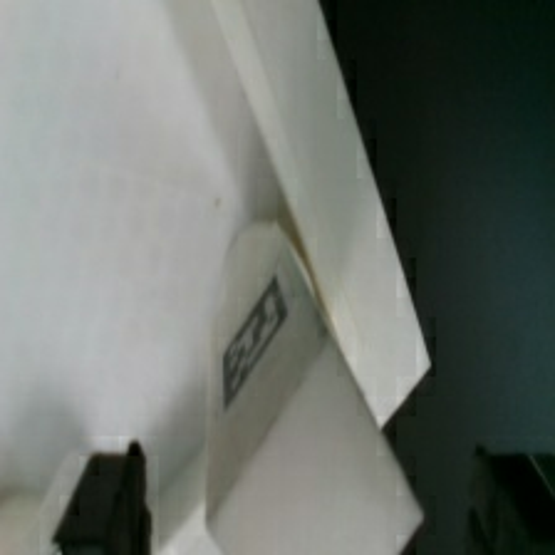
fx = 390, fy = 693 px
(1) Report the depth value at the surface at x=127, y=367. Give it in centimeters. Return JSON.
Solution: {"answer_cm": 15.6}
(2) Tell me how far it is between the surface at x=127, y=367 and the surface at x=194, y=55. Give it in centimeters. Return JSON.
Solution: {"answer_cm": 7.3}
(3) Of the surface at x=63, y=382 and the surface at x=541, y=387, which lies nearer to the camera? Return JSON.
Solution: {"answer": "surface at x=63, y=382"}
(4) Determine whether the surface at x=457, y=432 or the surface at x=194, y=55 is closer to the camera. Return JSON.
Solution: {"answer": "surface at x=194, y=55"}
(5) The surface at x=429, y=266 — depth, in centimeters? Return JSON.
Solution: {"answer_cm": 17.4}
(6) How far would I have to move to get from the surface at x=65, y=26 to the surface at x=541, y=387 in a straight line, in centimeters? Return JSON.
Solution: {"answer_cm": 22.6}
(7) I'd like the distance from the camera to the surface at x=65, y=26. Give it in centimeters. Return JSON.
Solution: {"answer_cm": 13.5}
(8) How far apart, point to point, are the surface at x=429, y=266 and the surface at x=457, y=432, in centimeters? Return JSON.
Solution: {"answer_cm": 5.1}
